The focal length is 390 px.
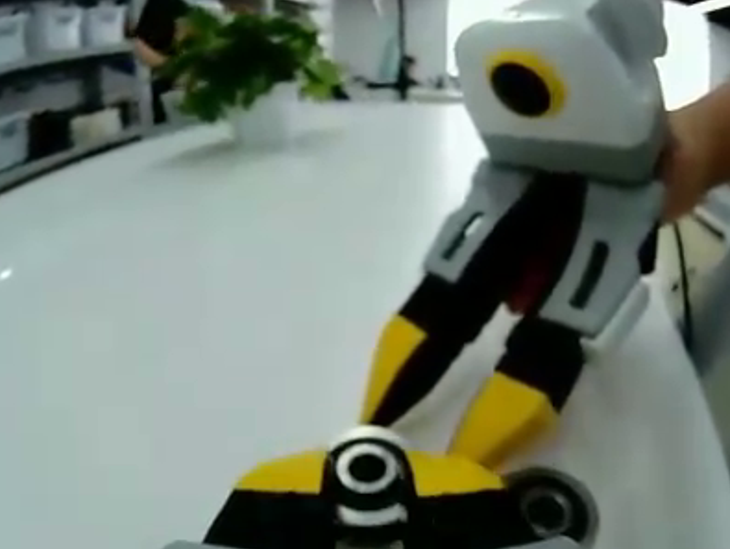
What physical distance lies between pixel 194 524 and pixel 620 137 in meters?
0.195

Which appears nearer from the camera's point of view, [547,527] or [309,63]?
[547,527]

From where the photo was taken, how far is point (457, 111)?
1337 mm

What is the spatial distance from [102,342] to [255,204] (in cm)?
24.8

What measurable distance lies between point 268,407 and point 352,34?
5.456 metres

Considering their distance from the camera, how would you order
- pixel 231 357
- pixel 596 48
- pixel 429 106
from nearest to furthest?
pixel 596 48
pixel 231 357
pixel 429 106

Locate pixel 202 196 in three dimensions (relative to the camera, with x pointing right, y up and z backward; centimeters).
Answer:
(-20.2, 9.6, -45.4)

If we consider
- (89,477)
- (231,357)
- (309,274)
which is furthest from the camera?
(309,274)

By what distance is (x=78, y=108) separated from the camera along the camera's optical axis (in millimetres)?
1948

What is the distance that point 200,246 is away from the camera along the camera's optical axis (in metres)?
0.320

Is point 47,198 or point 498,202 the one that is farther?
point 47,198

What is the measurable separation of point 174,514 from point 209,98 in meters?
0.713

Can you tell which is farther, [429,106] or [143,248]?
[429,106]

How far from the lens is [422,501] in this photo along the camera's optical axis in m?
0.077

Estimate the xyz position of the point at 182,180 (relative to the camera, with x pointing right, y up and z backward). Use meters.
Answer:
(-0.277, 0.143, -0.539)

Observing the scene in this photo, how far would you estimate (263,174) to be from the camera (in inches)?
20.94

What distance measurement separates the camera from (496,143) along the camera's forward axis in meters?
0.146

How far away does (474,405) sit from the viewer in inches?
4.54

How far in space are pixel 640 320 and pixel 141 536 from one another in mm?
293

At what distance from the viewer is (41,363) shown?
0.176m

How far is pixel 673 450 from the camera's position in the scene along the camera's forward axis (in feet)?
0.411

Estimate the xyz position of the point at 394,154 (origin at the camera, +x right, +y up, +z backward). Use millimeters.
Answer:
(50, 199, -631)

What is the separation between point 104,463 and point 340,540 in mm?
105
